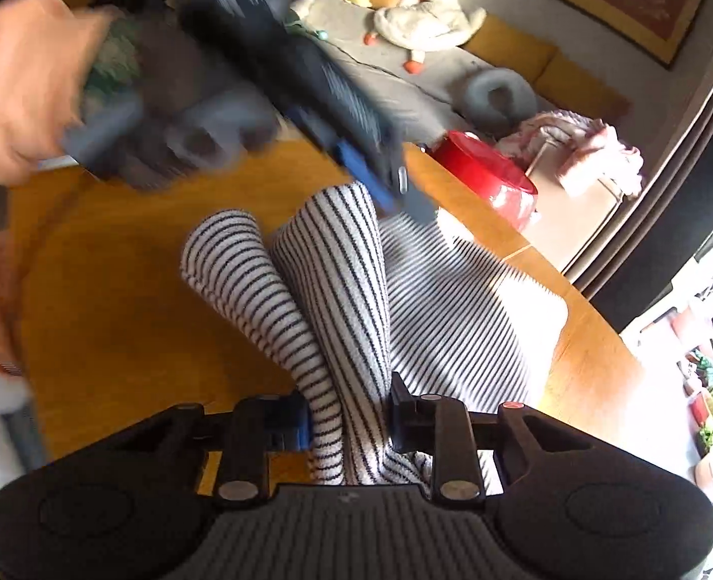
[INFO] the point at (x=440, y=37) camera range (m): 1.40
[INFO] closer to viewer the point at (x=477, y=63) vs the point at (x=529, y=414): point at (x=529, y=414)
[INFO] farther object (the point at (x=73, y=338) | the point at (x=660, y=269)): point at (x=660, y=269)
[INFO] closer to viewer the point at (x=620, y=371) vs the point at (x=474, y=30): point at (x=620, y=371)
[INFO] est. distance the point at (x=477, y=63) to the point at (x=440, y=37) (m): 0.22
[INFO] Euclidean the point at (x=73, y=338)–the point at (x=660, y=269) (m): 1.60
